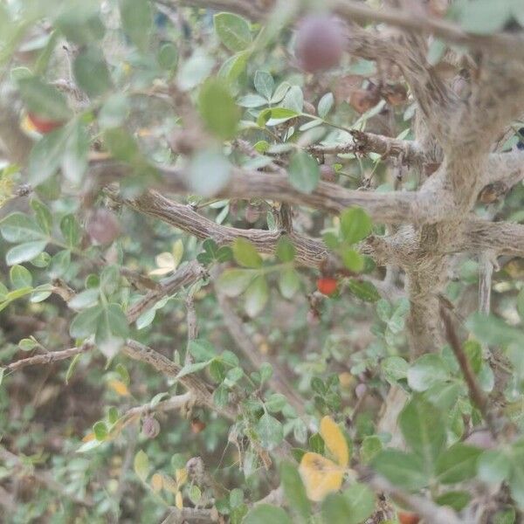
What's the minimum gripper opening that fits around the yellow leaf @ (320, 476)? Report lengths in m.
0.012
Measure the width of the green leaf @ (423, 430) from the image. Report lengths in m.
0.010
I'm wondering how far the green leaf @ (423, 430) is from the thin twig @ (468, 374). Report lengths in m.
0.019
